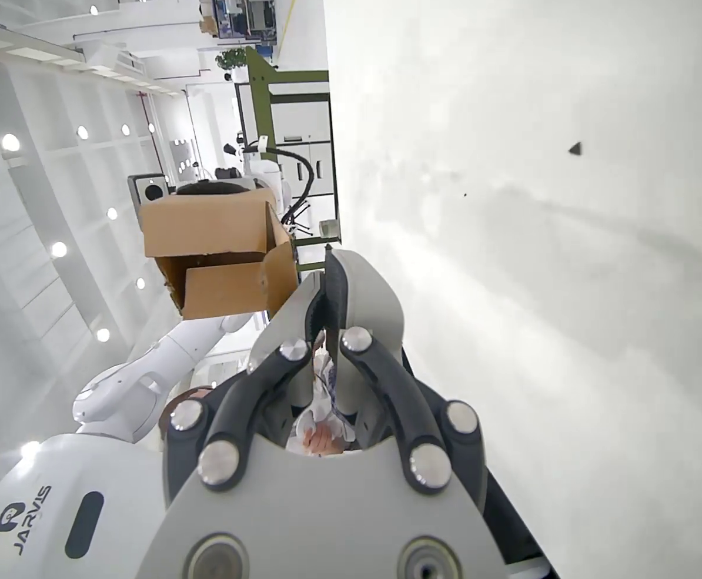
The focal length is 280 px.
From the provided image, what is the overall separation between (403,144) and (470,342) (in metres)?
0.239

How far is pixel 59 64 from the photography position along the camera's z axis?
3.189 metres

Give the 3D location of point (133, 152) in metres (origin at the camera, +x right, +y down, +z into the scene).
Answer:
(-4.470, -2.796, 5.180)

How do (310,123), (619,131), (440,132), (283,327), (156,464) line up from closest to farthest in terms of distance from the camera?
(283,327), (619,131), (440,132), (156,464), (310,123)

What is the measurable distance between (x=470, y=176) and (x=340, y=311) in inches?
7.89

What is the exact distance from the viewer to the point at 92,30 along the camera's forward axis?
10.469ft

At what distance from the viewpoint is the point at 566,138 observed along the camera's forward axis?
0.151 meters

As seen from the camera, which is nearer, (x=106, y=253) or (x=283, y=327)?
(x=283, y=327)

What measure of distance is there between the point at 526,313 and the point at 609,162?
0.369 feet

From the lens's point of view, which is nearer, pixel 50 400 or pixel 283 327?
pixel 283 327

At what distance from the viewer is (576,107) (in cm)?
14.0

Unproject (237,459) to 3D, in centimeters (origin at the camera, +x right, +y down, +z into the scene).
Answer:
(-2.3, 3.5, 5.7)

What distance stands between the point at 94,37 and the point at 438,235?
6118 mm

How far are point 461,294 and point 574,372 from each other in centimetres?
12.1

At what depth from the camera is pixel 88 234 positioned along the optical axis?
4000mm

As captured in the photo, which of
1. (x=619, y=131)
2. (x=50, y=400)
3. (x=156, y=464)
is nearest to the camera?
(x=619, y=131)

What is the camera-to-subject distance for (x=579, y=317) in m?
0.170

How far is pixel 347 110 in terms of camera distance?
474 mm

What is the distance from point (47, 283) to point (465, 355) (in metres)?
5.145

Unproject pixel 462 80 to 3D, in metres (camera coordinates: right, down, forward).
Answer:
(0.091, -0.170, 0.213)

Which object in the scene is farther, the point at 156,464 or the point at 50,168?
the point at 50,168

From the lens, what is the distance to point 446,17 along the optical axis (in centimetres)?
20.7

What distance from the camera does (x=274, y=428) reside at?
8.1 cm
